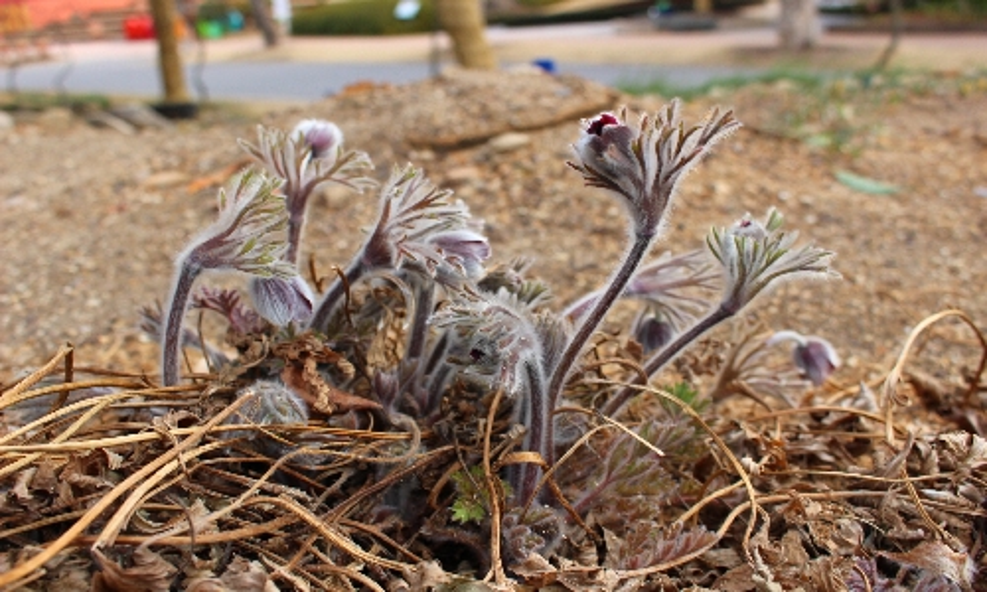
**Question:** does the camera sit more than 1 m from the flower cluster at (462, 308)
True or false?
**Answer:** false

**Question:** Say the depth of the hairy stem at (581, 340).
**Answer:** about 0.481 m

**Question:** dist the hairy stem at (581, 340) to the spot at (401, 235)?
**Answer:** about 0.071 m

**Question:** What's the spatial distance between the pasque flower at (644, 200) and the spot at (285, 156)?
**Answer:** about 0.133 m

**Question:** depth check: the pasque flower at (644, 200) vs the spot at (845, 443), which is farther
**Answer:** the spot at (845, 443)

**Question:** Please report the distance between the lens and the spot at (285, 156).
**Answer:** about 0.516 m

